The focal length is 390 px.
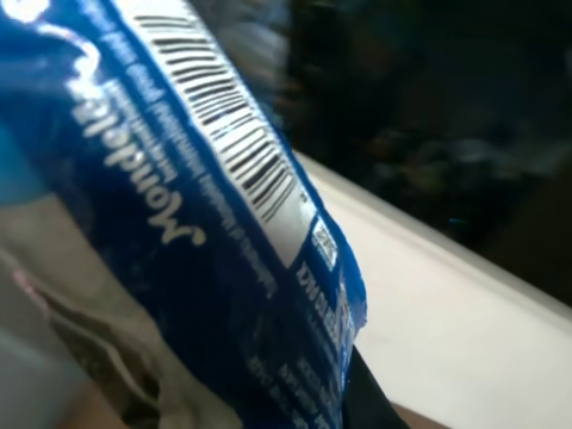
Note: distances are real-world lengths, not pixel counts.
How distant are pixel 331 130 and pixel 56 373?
21.45 inches

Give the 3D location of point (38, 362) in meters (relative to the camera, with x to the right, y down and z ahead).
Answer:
(-0.333, 0.200, 0.524)

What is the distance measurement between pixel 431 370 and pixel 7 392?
2.418 feet

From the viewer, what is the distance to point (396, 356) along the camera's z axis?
79.2 centimetres

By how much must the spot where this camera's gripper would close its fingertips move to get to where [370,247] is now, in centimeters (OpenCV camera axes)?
(14.5, 2.3, 57.7)

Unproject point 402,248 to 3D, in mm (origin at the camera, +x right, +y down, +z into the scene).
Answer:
(203, 59, 671)

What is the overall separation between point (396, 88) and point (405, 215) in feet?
0.727

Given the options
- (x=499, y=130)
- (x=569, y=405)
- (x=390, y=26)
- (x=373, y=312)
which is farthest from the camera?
(x=569, y=405)

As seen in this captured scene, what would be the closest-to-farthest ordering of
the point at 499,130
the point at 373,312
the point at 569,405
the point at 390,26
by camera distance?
1. the point at 390,26
2. the point at 499,130
3. the point at 373,312
4. the point at 569,405

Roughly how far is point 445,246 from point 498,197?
13.4 centimetres

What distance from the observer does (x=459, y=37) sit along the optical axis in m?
0.585

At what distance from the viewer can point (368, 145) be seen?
66.9 centimetres

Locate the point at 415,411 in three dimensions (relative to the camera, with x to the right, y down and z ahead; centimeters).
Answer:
(29.6, 45.1, 87.1)

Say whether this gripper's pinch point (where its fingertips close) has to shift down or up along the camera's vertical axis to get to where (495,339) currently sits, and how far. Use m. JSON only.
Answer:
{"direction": "down", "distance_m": 0.215}

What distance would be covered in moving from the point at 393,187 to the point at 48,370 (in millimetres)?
604

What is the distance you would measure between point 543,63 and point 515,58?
0.047 meters

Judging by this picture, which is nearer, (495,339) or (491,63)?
(491,63)

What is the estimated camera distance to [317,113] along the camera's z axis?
2.129 ft

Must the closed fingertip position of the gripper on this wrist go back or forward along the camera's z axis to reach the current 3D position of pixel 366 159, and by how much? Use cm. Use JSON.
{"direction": "forward", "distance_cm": 58.5}

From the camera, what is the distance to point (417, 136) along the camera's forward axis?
65.8 centimetres

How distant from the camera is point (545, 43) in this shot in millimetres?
582

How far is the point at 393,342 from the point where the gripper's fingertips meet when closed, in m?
0.748

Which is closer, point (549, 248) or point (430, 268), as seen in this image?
point (430, 268)

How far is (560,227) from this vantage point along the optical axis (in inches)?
28.49

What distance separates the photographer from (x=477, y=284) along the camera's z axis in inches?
27.48

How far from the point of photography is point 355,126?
655 millimetres

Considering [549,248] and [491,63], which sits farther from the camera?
[549,248]
